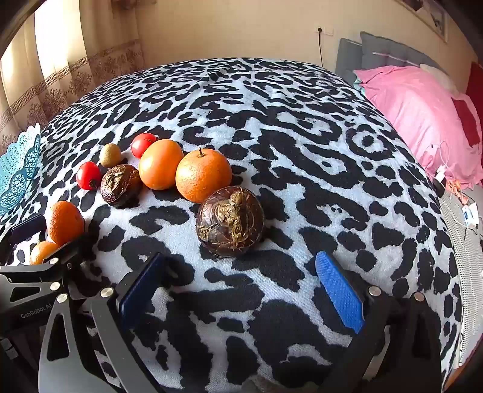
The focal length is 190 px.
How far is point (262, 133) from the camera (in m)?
0.182
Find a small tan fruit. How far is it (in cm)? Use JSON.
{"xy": [109, 157], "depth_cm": 15.2}
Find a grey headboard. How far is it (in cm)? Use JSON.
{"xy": [349, 62], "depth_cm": 103.9}
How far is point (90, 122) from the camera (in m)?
0.230
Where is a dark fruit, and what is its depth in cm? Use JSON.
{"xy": [230, 219], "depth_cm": 9.9}
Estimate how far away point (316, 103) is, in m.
0.225
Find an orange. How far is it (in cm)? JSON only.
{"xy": [203, 172], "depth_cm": 11.4}
